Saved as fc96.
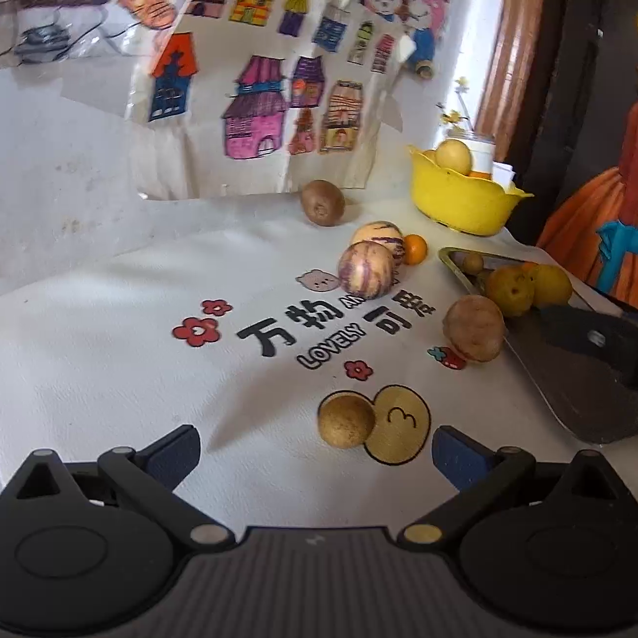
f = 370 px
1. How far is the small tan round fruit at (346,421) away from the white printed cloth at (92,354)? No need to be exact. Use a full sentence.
The actual distance between the small tan round fruit at (346,421) and the white printed cloth at (92,354) is close to 0.15 metres.
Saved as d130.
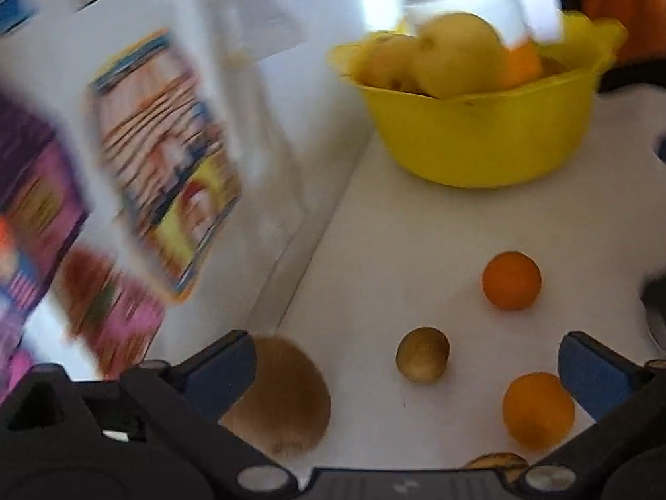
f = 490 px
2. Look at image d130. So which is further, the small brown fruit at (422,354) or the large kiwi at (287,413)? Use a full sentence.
Checking the small brown fruit at (422,354) against the large kiwi at (287,413), the farther from the camera turns out to be the small brown fruit.
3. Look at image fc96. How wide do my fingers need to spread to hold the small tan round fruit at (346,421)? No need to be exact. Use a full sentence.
The small tan round fruit at (346,421) is roughly 0.03 metres across.
